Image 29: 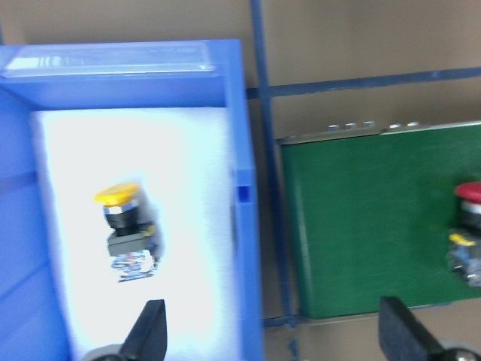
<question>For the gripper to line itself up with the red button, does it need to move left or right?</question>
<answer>right</answer>
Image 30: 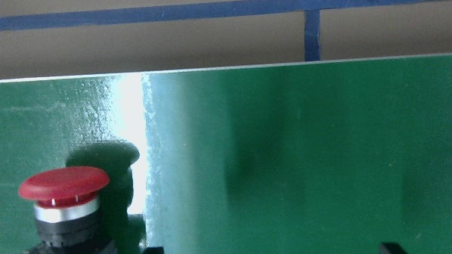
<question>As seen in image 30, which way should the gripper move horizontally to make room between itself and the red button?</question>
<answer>right</answer>
